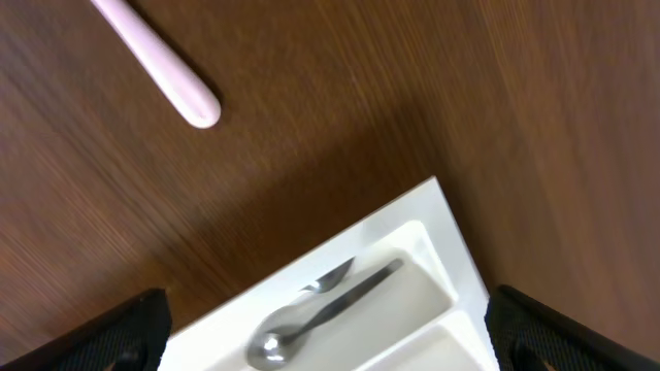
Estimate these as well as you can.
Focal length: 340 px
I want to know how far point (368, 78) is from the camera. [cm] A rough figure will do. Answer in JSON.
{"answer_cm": 22}
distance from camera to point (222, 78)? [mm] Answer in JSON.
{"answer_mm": 204}
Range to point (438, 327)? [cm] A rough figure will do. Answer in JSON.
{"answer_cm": 28}
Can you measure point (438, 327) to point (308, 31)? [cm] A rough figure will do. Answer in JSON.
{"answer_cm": 25}
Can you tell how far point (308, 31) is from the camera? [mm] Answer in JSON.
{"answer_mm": 207}
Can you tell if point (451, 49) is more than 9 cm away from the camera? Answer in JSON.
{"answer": true}
